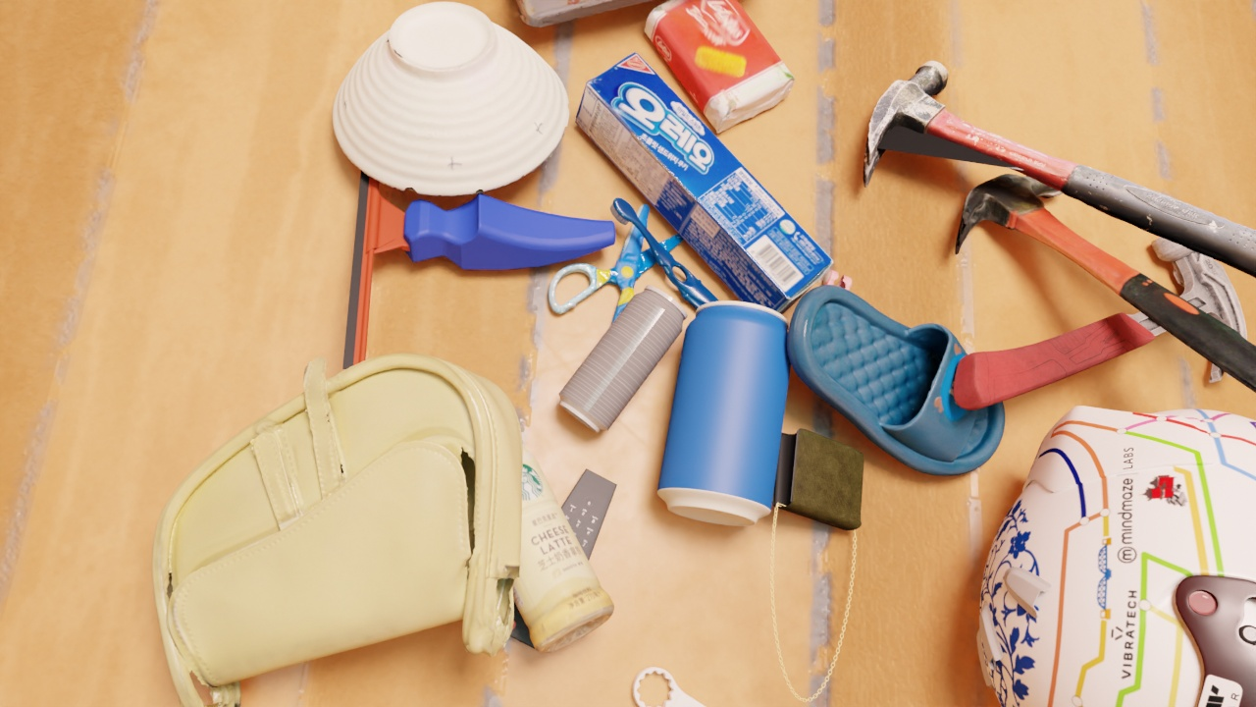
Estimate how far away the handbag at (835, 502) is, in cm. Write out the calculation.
Edges: (823, 436), (803, 703)
Actual size ≈ 18.7 cm
Size in pixels = sqrt((823 - 803)^2 + (703 - 436)^2) = 268 px
Focal length ≈ 900 px
Distance = focal length * actual size / size in pixels = 900 * 18.7 / 268 = 62.8 cm
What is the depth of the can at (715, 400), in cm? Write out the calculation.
Edges: (742, 301), (711, 523)
Actual size ≈ 15.9 cm
Size in pixels = sqrt((742 - 711)^2 + (523 - 301)^2) = 224 px
Distance = focal length * actual size / size in pixels = 900 * 15.9 / 224 = 63.9 cm
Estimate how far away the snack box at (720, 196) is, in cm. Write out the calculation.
Edges: (594, 77), (799, 295)
Actual size ≈ 23.0 cm
Size in pixels = sqrt((799 - 594)^2 + (295 - 77)^2) = 299 px
Distance = focal length * actual size / size in pixels = 900 * 23.0 / 299 = 69.2 cm
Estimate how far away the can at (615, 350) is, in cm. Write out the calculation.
Edges: (670, 296), (577, 419)
Actual size ≈ 11.1 cm
Size in pixels = sqrt((670 - 577)^2 + (419 - 296)^2) = 154 px
Distance = focal length * actual size / size in pixels = 900 * 11.1 / 154 = 64.9 cm
